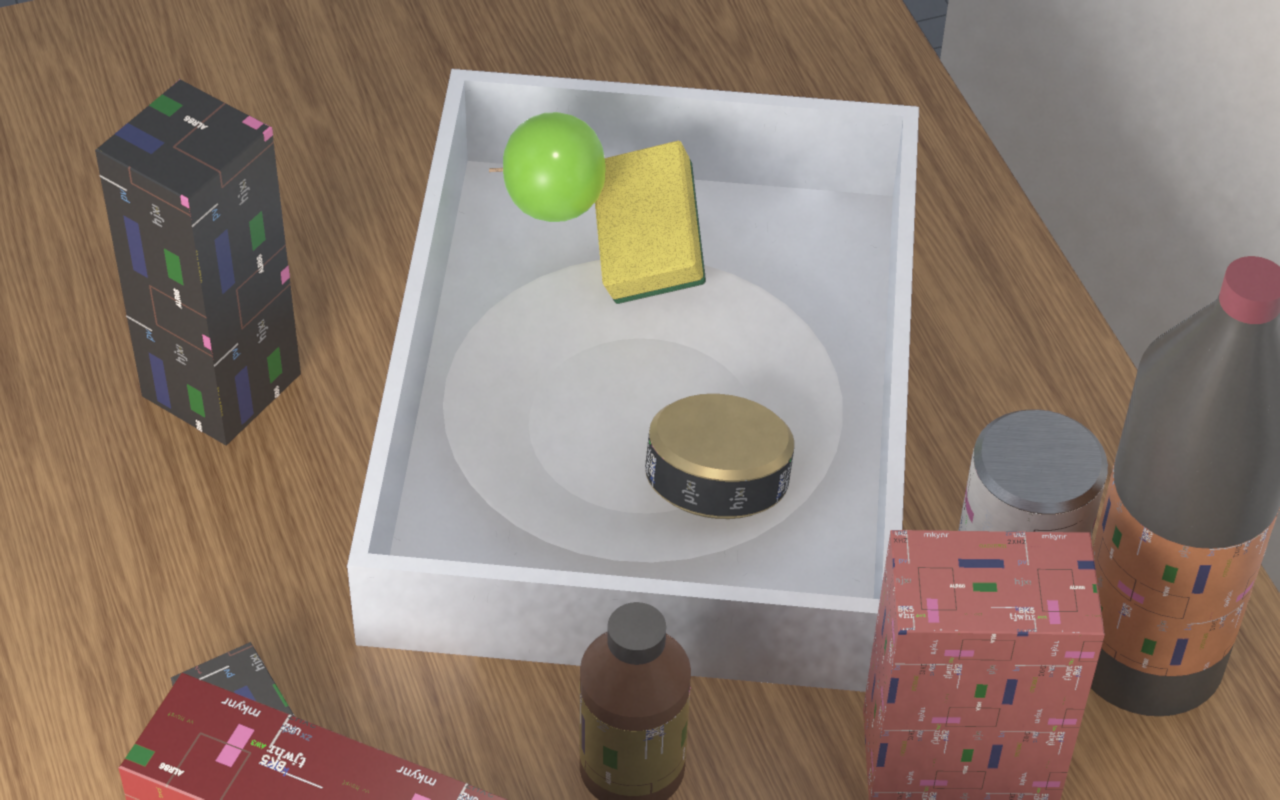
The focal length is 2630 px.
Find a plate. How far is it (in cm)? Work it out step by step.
Position in the image: (598, 392)
Edge pixels: (443, 402), (842, 421)
Apparent size = sqrt((842 - 443)**2 + (421 - 402)**2) = 399 px
Actual size ~ 23.9 cm
Distance from the camera = focal length * actual size / apparent size = 2630 * 23.9 / 399 = 157.5 cm
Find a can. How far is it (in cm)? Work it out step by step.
Position in the image: (719, 456)
Edge pixels: (647, 446), (791, 466)
Apparent size = sqrt((791 - 647)**2 + (466 - 446)**2) = 145 px
Actual size ~ 8.3 cm
Distance from the camera = focal length * actual size / apparent size = 2630 * 8.3 / 145 = 150.5 cm
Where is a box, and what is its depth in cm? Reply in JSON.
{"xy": [980, 664], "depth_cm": 132.1}
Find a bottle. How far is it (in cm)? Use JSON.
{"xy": [1191, 499], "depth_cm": 132.4}
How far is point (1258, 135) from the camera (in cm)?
173.4
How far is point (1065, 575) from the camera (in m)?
1.324
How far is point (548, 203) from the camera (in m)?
1.606
